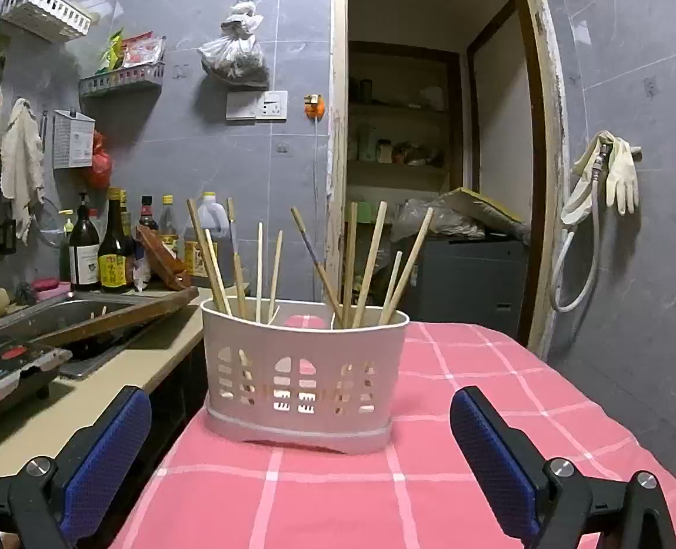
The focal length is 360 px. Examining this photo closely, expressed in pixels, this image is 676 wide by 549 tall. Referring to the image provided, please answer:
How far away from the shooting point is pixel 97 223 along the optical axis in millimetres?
827

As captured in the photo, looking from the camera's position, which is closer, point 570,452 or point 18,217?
point 570,452

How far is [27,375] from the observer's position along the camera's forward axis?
24.8 cm

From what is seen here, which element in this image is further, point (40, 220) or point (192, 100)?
point (192, 100)

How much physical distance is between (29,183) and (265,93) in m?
0.667

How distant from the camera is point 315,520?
0.219 m

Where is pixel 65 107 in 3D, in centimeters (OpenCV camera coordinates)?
(-75.1, -48.9, 72.2)

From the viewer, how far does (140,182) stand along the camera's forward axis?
93.5 cm

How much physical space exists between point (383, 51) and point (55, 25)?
6.596 feet

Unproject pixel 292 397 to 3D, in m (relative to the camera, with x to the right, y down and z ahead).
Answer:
(-0.038, 0.107, 0.299)

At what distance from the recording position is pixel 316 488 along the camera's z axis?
256 millimetres

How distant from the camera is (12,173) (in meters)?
0.533

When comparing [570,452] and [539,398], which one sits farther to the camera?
[539,398]

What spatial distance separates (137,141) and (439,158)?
72.96 inches

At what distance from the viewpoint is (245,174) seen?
3.110ft

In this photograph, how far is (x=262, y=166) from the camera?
0.947 m

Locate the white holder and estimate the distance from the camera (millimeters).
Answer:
(304, 379), 295 millimeters

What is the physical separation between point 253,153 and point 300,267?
13.59 inches
